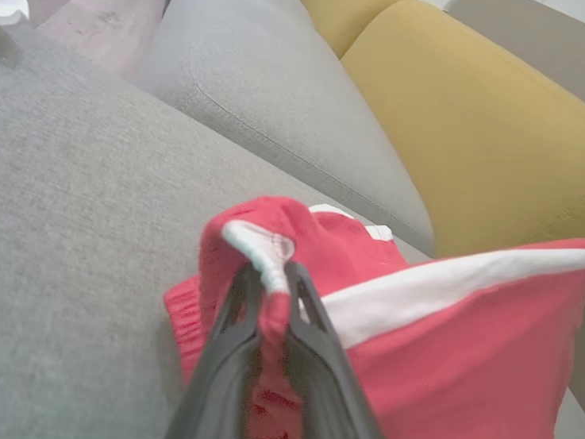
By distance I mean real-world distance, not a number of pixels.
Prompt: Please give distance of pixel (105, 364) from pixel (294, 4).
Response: roughly 162.6 centimetres

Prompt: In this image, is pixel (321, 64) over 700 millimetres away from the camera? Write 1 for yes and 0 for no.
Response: 1

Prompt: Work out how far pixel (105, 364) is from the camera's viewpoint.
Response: roughly 13.3 centimetres

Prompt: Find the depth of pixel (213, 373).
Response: roughly 6.8 centimetres

